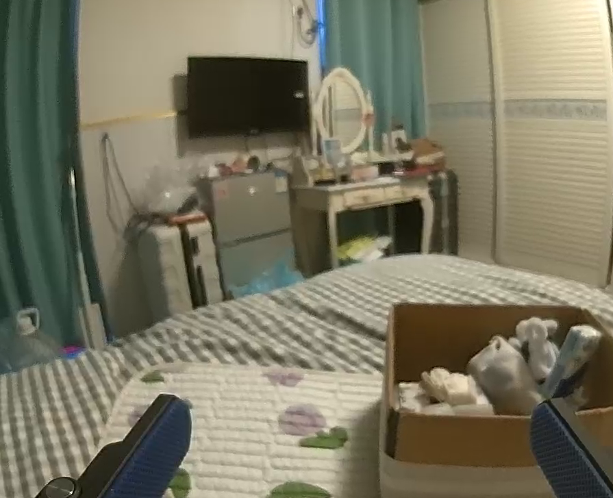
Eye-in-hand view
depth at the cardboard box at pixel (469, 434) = 0.238 metres.
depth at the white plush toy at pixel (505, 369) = 0.346 metres.
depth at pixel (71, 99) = 1.764 metres.
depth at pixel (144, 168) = 2.008 metres.
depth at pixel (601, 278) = 1.988 metres.
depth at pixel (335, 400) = 0.429 metres.
